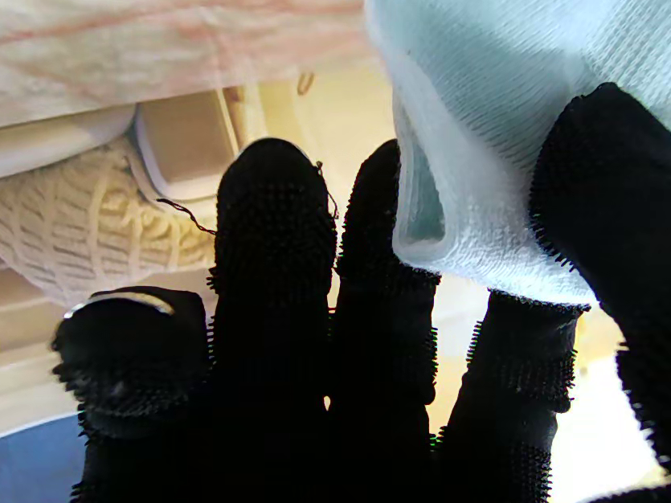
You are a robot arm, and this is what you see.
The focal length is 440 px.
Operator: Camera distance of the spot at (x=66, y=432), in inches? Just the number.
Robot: 17.1
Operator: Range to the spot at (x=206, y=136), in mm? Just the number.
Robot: 514
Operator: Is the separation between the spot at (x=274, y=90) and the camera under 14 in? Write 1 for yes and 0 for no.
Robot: 0
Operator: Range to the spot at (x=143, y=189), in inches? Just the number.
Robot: 20.1
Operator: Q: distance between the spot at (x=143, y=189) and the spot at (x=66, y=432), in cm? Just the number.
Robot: 26.1
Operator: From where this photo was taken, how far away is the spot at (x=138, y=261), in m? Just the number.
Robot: 0.488
